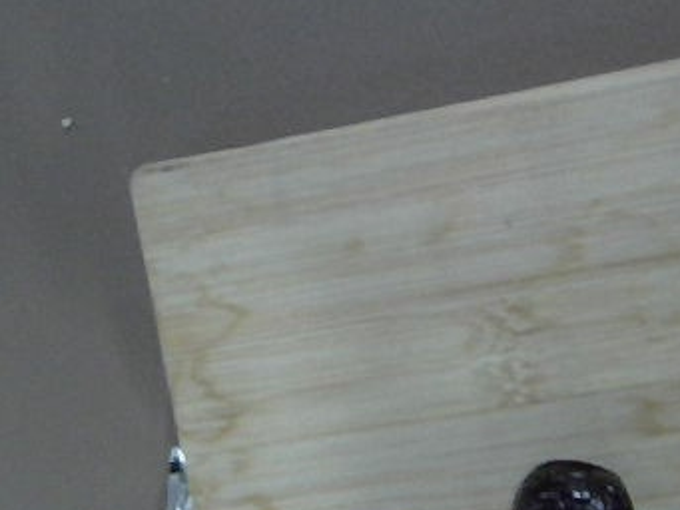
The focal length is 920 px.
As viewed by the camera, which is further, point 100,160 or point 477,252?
point 100,160

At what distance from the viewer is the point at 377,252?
190 mm

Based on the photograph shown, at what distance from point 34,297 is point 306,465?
0.257 ft

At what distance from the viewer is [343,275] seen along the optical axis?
19.1 cm

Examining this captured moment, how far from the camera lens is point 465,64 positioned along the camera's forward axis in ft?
0.663

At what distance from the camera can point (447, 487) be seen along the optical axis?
191mm

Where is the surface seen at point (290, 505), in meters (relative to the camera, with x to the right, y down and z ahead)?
(-0.010, 0.052, 0.197)

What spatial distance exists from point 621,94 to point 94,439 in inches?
5.63

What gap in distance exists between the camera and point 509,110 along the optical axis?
0.184m

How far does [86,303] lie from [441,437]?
0.295 feet

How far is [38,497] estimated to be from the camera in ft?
0.744

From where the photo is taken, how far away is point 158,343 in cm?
21.8

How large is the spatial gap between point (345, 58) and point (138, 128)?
0.051 meters

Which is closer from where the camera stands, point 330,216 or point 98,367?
point 330,216

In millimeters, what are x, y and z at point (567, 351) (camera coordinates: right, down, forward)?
(46, 20, 185)

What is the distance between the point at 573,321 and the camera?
0.605 feet

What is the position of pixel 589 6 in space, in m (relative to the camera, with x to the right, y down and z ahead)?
(0.054, -0.054, 0.197)

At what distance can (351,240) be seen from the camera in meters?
0.190

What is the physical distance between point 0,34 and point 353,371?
11.6cm

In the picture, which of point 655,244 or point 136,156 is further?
point 136,156

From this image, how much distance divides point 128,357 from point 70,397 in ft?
0.057
